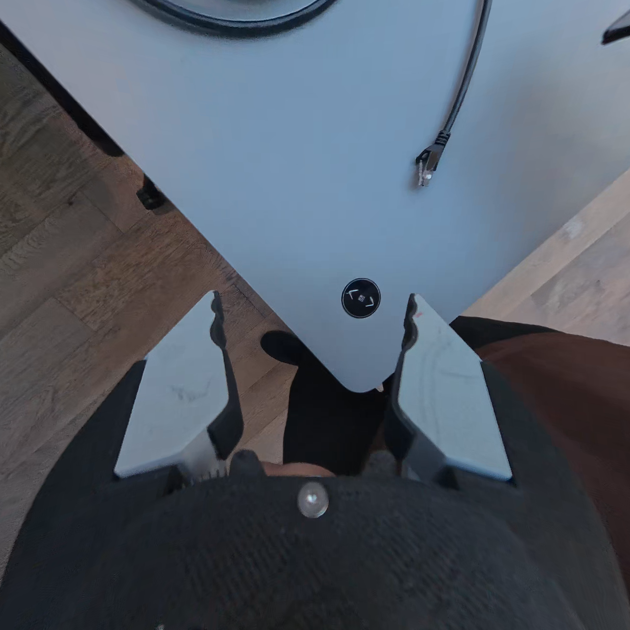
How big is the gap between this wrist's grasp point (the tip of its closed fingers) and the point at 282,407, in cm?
98.6

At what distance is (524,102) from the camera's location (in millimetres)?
218

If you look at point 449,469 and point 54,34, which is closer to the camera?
point 449,469

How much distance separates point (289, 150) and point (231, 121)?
44 millimetres

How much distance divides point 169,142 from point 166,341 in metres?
0.17

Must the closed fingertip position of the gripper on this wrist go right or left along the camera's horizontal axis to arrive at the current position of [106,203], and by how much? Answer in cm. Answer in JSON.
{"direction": "left", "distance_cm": 64.6}

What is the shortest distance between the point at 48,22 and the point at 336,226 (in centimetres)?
21.7

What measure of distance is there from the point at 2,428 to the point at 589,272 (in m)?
2.35

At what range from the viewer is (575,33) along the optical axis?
0.700 feet

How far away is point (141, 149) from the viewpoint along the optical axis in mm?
183

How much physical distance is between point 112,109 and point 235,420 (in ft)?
0.74

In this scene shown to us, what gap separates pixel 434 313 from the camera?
11.0 centimetres

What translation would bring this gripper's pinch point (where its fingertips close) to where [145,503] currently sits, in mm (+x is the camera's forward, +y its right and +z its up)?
(-100, -33, -52)

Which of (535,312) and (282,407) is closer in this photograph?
(282,407)

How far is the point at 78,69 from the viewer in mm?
169

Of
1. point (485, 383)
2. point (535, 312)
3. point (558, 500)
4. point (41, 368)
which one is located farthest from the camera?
point (535, 312)

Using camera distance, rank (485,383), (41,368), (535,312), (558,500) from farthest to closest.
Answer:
(535,312) > (41,368) > (485,383) > (558,500)

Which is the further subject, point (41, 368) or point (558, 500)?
point (41, 368)

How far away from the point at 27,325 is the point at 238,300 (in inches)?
26.26

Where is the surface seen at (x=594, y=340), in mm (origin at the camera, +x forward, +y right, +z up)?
(275, 291, -26)

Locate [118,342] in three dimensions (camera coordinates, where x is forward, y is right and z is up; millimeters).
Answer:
(907, -675, -95)

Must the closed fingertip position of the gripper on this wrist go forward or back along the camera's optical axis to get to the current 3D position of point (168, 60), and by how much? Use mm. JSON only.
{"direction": "forward", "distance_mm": 23}

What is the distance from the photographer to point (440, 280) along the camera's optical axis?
23.8 centimetres

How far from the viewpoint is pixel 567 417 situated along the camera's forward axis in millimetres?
197

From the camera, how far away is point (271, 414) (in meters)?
1.05

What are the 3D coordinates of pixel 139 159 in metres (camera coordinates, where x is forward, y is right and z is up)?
(0.184, -0.122, 0.108)

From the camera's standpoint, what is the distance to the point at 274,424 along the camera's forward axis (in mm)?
1061
